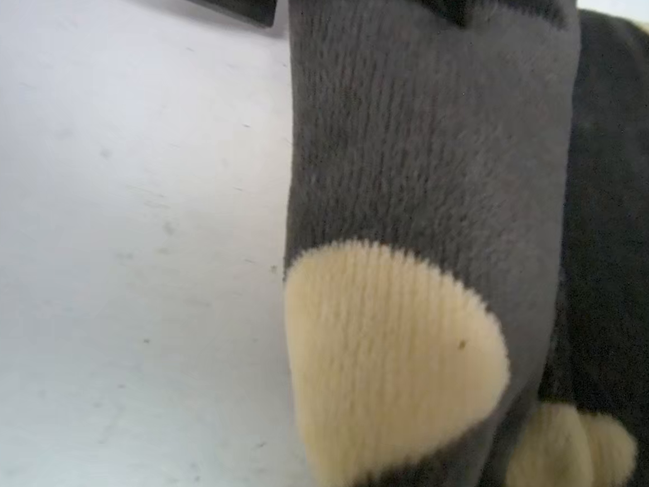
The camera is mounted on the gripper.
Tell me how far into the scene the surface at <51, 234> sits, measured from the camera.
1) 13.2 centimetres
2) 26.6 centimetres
1

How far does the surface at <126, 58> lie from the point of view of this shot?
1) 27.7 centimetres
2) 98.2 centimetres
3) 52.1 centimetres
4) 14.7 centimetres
4

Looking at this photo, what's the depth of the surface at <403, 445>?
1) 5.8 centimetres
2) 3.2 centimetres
1

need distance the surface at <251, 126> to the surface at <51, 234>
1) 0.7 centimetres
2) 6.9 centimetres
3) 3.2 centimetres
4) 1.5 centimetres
2

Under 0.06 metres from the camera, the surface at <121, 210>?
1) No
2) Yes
1

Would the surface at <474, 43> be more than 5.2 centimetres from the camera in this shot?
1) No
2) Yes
2

